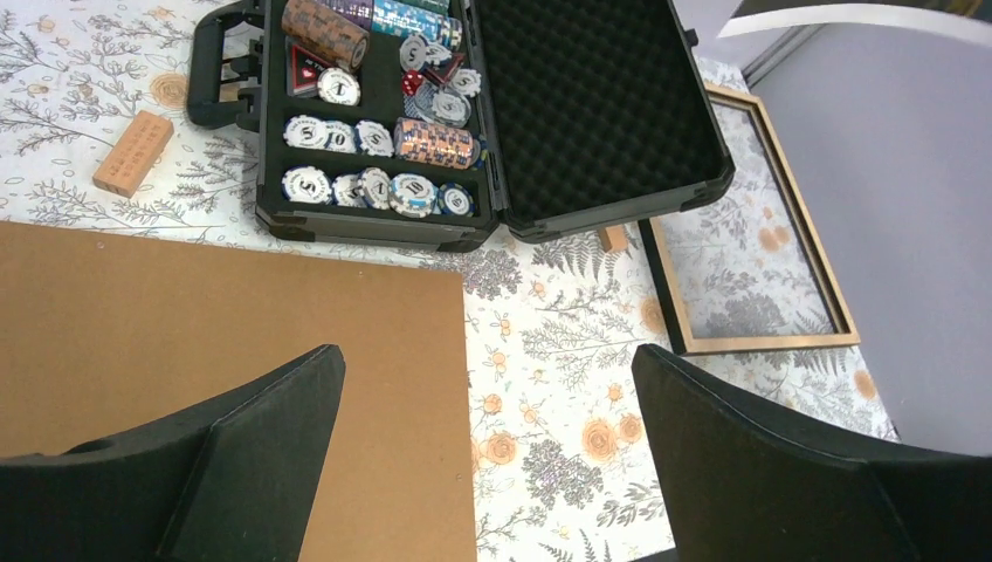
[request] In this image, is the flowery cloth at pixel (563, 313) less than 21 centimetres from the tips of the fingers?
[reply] No
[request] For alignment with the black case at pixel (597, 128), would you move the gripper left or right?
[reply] Right, that's it.
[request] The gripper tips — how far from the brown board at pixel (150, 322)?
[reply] About 33.4 centimetres.
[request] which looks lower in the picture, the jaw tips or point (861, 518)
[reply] Point (861, 518) is lower in the picture.
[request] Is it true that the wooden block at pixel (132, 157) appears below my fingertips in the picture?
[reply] No.
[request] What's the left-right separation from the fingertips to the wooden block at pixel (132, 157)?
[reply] About 28.8 centimetres to the left.
